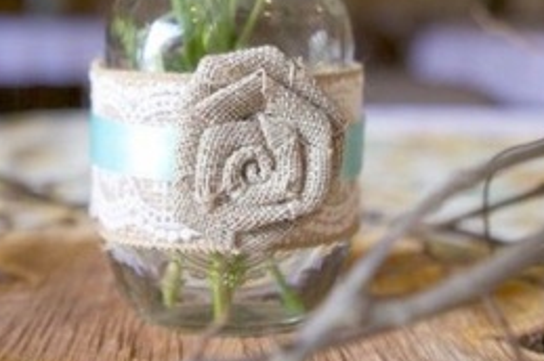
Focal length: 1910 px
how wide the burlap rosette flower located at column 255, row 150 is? Somewhere near 0.050 metres.
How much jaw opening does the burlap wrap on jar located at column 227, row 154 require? I'd put it at 0.081 metres.
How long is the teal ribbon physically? Roughly 0.085 metres.
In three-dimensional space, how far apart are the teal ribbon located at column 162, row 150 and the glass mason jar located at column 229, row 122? They're about 0.028 metres apart.
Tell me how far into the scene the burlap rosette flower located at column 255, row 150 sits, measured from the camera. Around 0.577 metres.
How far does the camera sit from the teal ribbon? Roughly 0.590 metres.
